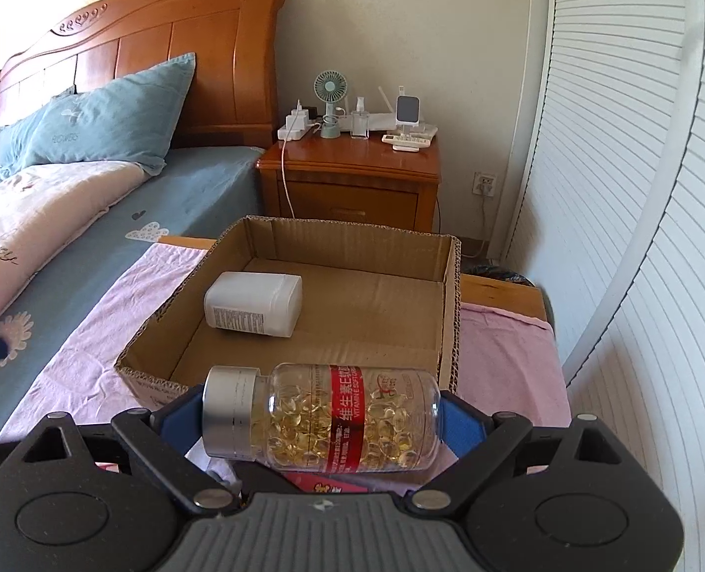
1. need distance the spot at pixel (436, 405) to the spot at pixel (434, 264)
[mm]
307 mm
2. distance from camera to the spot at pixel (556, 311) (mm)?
833 mm
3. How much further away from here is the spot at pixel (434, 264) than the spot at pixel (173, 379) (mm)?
109 mm
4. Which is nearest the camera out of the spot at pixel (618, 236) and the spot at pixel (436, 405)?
the spot at pixel (436, 405)
